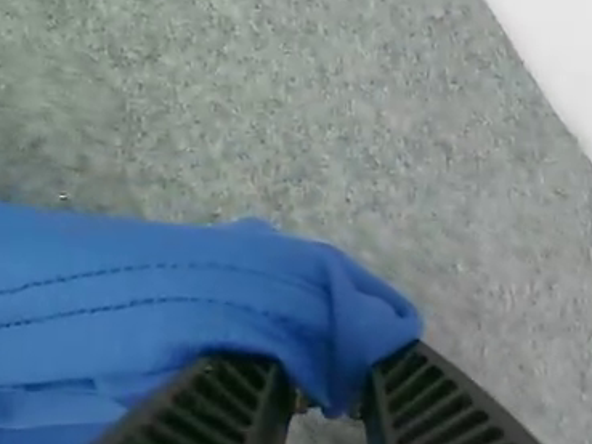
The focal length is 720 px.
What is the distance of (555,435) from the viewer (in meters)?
0.427

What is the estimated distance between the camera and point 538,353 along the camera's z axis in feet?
1.406

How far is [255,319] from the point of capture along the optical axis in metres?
0.120

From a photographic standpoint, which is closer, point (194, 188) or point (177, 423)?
point (177, 423)

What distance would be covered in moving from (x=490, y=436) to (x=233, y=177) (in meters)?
0.269

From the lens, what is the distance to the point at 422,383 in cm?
11.0

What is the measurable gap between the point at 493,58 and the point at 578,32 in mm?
54

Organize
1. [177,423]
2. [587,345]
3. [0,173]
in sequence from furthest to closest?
[587,345], [0,173], [177,423]

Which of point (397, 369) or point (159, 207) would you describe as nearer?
point (397, 369)

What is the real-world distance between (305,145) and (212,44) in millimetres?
67

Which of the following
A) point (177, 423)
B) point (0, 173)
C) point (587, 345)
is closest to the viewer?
point (177, 423)

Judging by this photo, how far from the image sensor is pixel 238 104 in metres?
0.361

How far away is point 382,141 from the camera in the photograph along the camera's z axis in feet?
1.305

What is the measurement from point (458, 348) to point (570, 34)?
0.205 m

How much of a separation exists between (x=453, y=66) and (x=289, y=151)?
0.129 metres

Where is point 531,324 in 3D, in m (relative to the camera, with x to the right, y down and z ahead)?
(0.143, 0.063, 0.430)

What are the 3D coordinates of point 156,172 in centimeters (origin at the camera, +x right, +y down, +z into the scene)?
(-6.3, -2.3, 33.9)

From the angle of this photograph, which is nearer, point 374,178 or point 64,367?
point 64,367

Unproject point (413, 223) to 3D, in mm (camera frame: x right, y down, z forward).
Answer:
(65, 1, 400)

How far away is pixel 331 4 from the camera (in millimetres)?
394

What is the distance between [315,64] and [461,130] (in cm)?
10.2

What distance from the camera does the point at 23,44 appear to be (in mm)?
320

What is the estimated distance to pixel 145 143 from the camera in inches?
13.31
